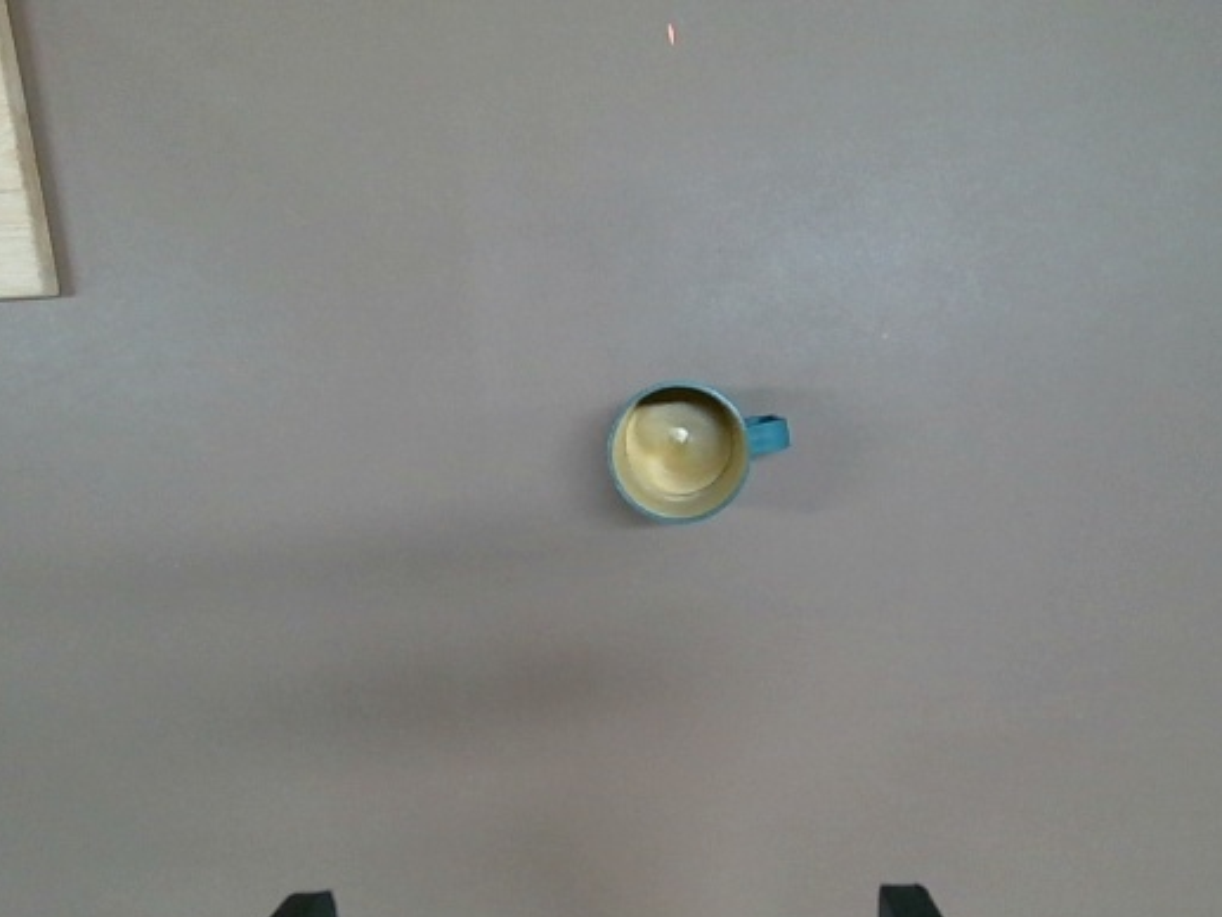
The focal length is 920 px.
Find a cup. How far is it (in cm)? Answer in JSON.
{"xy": [681, 447], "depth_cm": 61.5}
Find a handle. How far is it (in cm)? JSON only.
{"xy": [767, 431], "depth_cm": 58.4}
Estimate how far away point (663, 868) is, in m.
0.682
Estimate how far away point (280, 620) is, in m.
0.651
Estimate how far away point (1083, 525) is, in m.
0.621
